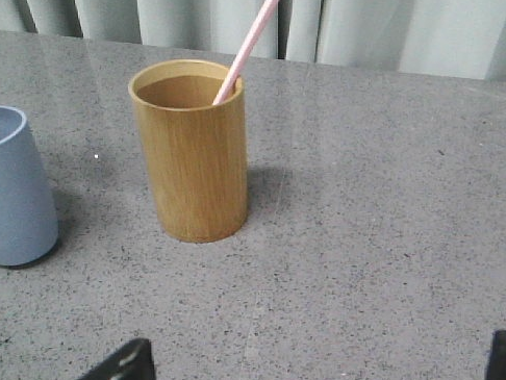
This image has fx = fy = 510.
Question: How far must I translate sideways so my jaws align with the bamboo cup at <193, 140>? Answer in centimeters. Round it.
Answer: 10 left

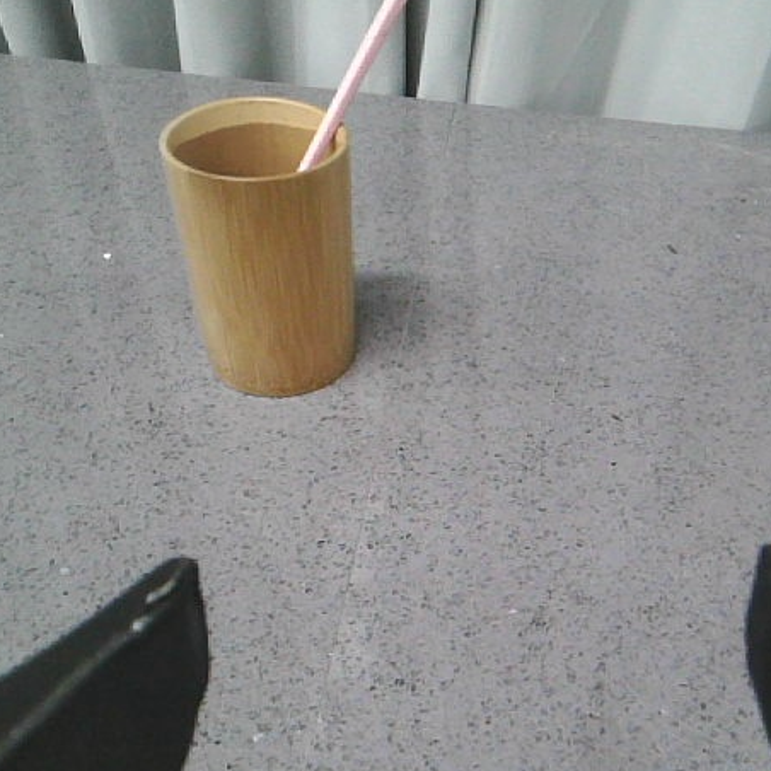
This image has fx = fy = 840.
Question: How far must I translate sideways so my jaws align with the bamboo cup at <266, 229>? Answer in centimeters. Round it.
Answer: 10 left

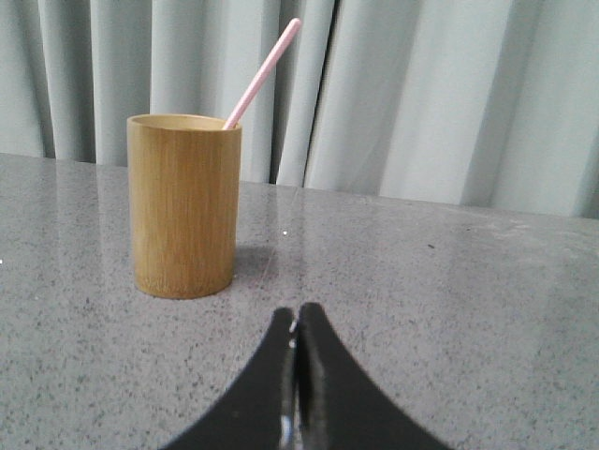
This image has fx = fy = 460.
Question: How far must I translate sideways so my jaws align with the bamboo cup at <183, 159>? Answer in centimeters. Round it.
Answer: 8 left

